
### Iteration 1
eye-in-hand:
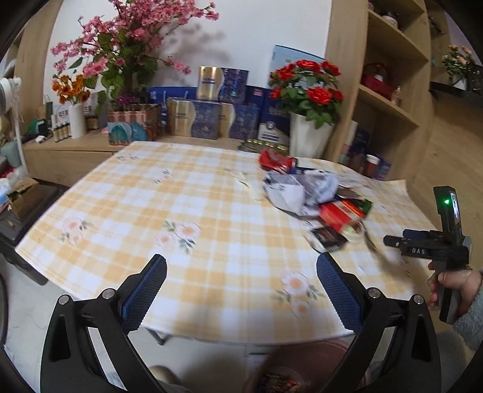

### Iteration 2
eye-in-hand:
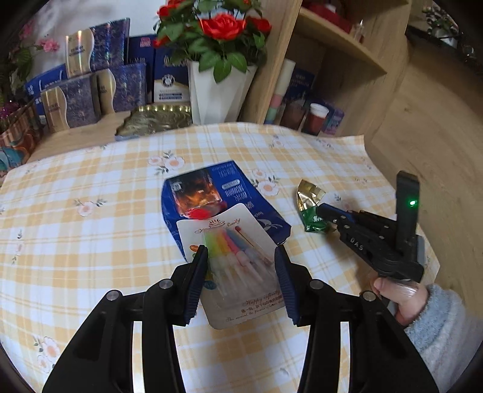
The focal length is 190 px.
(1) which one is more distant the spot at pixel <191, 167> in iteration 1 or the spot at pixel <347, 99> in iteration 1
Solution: spot at pixel <347, 99> in iteration 1
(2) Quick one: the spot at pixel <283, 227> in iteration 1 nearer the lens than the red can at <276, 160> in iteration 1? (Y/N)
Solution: Y
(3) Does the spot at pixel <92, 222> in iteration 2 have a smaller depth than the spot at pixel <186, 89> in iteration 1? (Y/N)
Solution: Y
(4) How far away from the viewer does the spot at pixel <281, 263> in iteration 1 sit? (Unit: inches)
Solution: 10
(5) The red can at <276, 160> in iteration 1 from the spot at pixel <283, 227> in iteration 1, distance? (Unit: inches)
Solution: 10
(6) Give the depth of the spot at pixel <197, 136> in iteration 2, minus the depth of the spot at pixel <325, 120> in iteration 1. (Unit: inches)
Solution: -5
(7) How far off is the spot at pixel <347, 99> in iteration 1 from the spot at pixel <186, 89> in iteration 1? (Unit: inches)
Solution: 28
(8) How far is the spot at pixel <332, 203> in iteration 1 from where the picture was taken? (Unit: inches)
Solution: 13
